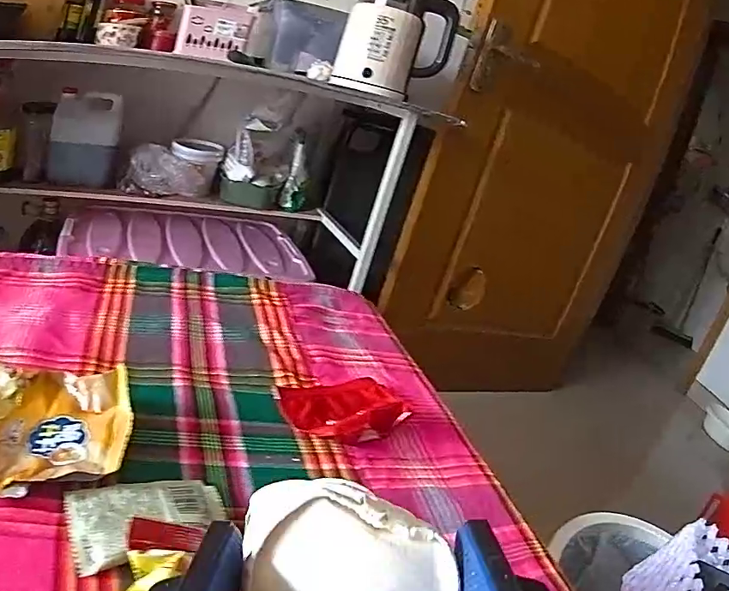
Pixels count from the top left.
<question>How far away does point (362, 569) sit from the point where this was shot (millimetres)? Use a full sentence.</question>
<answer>In this image, the depth of point (362, 569) is roughly 102 mm.</answer>
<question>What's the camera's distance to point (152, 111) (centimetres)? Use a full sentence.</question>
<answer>Point (152, 111) is at a depth of 119.8 cm.</answer>
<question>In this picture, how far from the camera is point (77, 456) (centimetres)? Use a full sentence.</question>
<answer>The camera is separated from point (77, 456) by 24.4 cm.</answer>
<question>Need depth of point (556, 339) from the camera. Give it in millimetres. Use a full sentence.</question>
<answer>Point (556, 339) is at a depth of 1630 mm.</answer>
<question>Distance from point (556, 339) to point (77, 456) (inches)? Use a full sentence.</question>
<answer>Point (556, 339) lies at a distance from point (77, 456) of about 62.6 in.</answer>
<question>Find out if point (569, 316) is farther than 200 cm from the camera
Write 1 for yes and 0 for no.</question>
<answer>0</answer>
